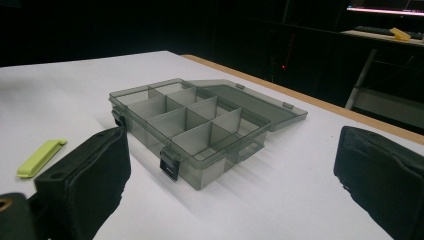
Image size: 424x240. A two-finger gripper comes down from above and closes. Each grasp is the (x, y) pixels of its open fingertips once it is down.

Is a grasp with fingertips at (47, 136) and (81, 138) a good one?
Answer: No

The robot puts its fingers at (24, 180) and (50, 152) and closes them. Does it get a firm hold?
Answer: No

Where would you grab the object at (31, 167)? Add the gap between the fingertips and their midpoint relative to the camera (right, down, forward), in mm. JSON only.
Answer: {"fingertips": [[23, 157], [64, 159]], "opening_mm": 43, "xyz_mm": [-186, 42, 240]}

